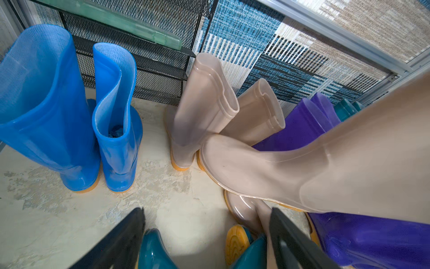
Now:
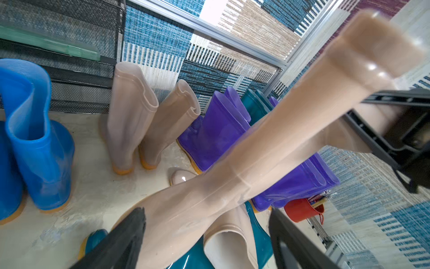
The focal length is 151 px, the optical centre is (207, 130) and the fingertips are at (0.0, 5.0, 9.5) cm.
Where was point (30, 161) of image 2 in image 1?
[108, 155]
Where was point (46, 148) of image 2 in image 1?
[124, 146]
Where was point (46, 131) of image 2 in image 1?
[126, 128]
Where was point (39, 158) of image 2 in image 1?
[115, 153]
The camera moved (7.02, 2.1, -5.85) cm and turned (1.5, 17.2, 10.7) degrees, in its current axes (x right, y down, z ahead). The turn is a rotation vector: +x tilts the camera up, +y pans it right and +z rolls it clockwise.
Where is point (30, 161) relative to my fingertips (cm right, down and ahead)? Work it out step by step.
Same point in image 1: (108, 155)
Lens distortion: small
Corrected for the turn = (108, 155) rotated by (-1.5, -17.2, -10.7) degrees = (33, 196)
Disparity in y = 196 − 161 = 35 px
Pixels from centre = 196 − 130 = 66 px
Depth = (focal length × move down − pixels from centre × move ahead) ÷ disparity = (151 × 2.1 − 66 × (-5.85)) ÷ 35 = (317.1 − (-386.1)) ÷ 35 = 703.2 ÷ 35 = 20.1 cm
Right of the camera ≈ -23.8 cm
Down from the camera ≈ 4.0 cm
From the fingertips = (right, down, depth) − fingertips = (-23.8, 4.0, 20.1) − (0.0, 5.0, 9.5) = (-23.8, -1.0, 10.6) cm
Between the fingers? no
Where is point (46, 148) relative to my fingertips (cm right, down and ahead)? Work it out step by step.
Same point in image 1: (124, 146)
Lens distortion: small
Corrected for the turn = (124, 146) rotated by (-1.5, -17.2, -10.7) degrees = (57, 179)
Disparity in y = 179 − 148 = 31 px
Pixels from centre = 179 − 130 = 49 px
Depth = (focal length × move down − pixels from centre × move ahead) ÷ disparity = (151 × 2.1 − 49 × (-5.85)) ÷ 31 = (317.1 − (-286.65)) ÷ 31 = 603.75 ÷ 31 = 19.5 cm
Right of the camera ≈ -21.0 cm
Down from the camera ≈ 2.1 cm
From the fingertips = (right, down, depth) − fingertips = (-21.0, 2.1, 19.5) − (0.0, 5.0, 9.5) = (-21.0, -2.9, 10.0) cm
Between the fingers? no
